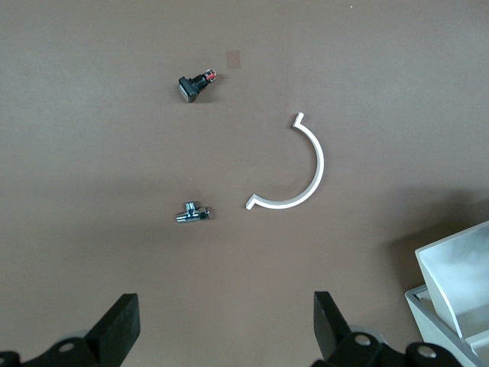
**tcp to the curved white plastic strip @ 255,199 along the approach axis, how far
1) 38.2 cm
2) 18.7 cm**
1

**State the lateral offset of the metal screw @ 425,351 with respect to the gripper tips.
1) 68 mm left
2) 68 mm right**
2

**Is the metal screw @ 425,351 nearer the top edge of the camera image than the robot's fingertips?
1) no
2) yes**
1

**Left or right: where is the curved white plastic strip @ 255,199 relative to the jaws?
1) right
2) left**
1

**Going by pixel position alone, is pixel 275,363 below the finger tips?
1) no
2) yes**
2

